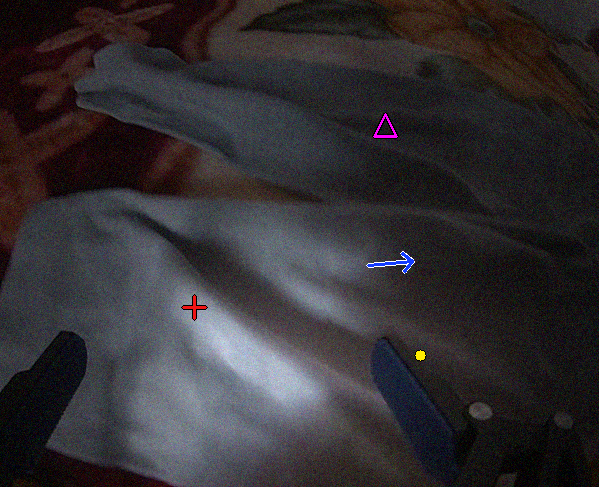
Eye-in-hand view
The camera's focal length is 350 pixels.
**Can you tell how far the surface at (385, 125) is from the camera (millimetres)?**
Roughly 243 millimetres

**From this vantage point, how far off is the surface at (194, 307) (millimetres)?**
Roughly 151 millimetres

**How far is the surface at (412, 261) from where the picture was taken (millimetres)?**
Roughly 170 millimetres

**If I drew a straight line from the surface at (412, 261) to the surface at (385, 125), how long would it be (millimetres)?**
Roughly 120 millimetres

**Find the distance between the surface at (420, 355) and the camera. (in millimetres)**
Roughly 161 millimetres

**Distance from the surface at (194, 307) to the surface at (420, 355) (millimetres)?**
Roughly 113 millimetres

